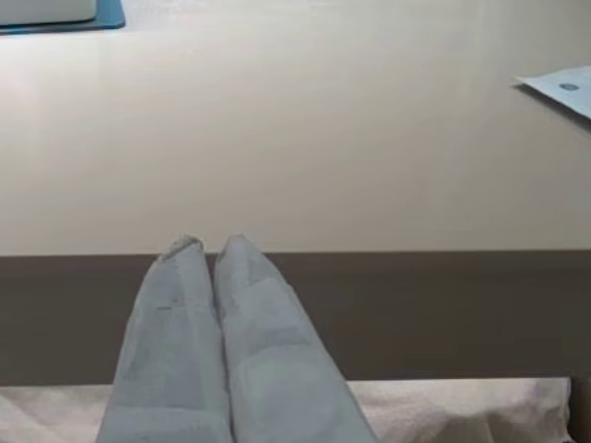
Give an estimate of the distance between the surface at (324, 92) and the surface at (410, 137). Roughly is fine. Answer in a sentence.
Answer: As the crow flies, the surface at (324, 92) to the surface at (410, 137) is 78mm.
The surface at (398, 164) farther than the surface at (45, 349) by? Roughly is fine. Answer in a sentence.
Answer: With the surface at (45, 349) set to zero depth, the surface at (398, 164) sits at 73mm.
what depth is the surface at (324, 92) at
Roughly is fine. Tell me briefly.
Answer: The surface at (324, 92) sits 618mm from the camera.
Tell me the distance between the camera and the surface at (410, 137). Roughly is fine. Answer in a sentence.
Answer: Looking through the camera, the surface at (410, 137) is about 573mm away.
